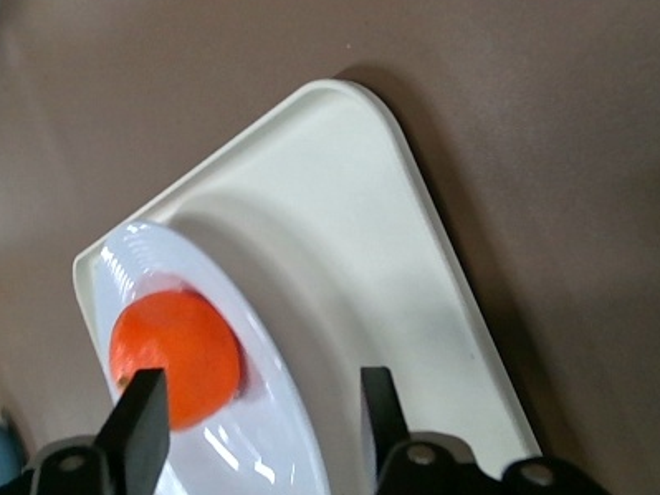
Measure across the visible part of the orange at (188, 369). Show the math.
Actual size ≈ 7.7 cm
Endpoints: (126, 307), (224, 405)
Size in pixels = √((224 − 126)² + (405 − 307)²) = 139 px
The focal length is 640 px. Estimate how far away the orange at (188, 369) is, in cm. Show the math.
Depth = focal length × actual size ÷ size in pixels = 640 × 7.7 ÷ 139 = 35.5 cm
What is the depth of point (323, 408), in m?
0.313
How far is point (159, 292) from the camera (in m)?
0.372
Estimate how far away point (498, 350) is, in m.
0.227
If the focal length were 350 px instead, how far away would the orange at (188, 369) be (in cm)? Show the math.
Depth = focal length × actual size ÷ size in pixels = 350 × 7.7 ÷ 139 = 19.4 cm
